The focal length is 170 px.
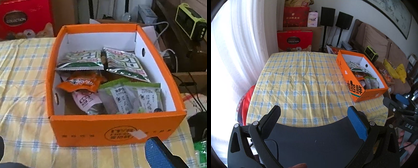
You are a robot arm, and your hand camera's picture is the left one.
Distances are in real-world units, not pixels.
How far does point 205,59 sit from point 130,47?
301 mm

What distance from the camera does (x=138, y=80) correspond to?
0.287 metres

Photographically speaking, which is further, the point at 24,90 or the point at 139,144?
the point at 24,90

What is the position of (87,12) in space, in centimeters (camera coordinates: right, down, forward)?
(-9.1, -46.9, 105.1)

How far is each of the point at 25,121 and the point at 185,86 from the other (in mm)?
507

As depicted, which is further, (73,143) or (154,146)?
(73,143)

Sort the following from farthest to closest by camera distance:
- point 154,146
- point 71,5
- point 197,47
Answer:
point 71,5 → point 197,47 → point 154,146

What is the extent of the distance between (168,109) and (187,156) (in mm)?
84

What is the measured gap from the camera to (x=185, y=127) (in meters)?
0.271

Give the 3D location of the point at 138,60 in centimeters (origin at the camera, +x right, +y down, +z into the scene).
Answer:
(8.2, -5.5, 39.0)

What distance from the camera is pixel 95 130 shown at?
205 millimetres

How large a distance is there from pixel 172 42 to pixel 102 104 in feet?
1.873

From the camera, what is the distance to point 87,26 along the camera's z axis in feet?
1.185

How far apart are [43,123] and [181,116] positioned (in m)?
0.209

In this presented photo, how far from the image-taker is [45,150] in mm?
228

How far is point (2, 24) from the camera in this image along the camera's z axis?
0.641m

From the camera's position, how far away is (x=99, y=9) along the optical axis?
1096mm

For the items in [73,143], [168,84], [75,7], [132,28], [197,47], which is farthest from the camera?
[75,7]

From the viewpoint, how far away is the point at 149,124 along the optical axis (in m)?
0.207

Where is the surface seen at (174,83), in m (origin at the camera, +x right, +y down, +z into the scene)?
(0.107, -0.001, 0.241)

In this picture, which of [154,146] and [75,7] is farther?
[75,7]

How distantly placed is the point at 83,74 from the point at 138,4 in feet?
3.316

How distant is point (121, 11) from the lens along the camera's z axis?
1.106 m
